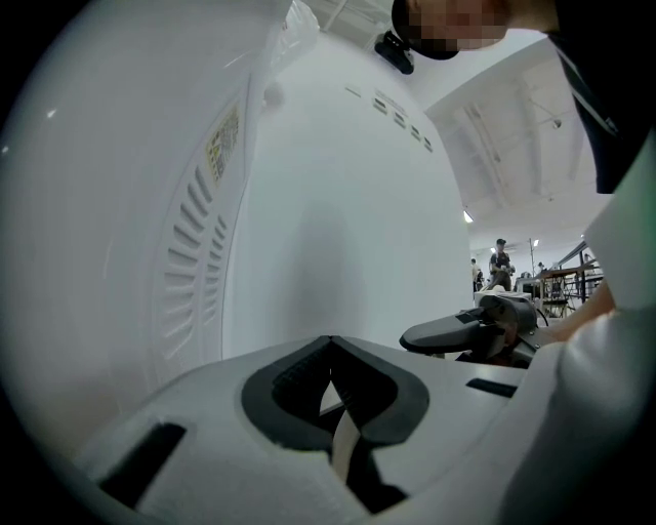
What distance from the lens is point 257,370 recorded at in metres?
0.06

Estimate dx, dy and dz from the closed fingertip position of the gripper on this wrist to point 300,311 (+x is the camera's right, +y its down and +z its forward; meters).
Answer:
(-0.058, 0.035, 0.163)

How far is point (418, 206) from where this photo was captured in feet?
1.64

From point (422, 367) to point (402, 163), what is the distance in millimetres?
651

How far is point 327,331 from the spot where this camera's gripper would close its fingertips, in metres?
0.20

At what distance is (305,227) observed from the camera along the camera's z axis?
0.30 meters

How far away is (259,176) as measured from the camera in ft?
0.85

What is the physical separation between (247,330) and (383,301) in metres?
0.31

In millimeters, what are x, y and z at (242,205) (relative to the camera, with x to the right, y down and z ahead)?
(-151, -101, 241)

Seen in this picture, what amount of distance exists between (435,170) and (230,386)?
99.4 cm

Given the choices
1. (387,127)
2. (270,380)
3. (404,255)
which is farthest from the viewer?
(387,127)

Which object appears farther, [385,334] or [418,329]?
[385,334]

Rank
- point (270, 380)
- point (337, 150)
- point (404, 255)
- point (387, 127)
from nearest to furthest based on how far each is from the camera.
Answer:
1. point (270, 380)
2. point (337, 150)
3. point (404, 255)
4. point (387, 127)

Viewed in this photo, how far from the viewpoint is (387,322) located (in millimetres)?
374

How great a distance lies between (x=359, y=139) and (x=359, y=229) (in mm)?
307

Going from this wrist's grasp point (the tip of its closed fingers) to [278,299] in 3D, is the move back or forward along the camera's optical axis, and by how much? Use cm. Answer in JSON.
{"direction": "forward", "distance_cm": 14.6}

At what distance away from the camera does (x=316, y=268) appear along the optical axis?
0.975ft

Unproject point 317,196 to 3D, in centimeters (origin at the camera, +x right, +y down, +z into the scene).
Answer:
(-2.4, -14.3, 31.5)

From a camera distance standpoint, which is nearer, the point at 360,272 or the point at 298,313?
the point at 298,313

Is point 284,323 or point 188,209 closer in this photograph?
point 188,209

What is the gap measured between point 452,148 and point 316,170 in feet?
12.67

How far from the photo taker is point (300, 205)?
0.967 ft

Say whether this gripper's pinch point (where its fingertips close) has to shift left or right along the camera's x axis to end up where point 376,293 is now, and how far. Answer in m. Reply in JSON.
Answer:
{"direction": "right", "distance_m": 0.110}

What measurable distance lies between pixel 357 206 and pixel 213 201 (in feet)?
1.02

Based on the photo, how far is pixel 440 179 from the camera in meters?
0.65

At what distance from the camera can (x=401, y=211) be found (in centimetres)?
44.4

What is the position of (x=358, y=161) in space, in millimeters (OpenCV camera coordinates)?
(84, -287, 385)
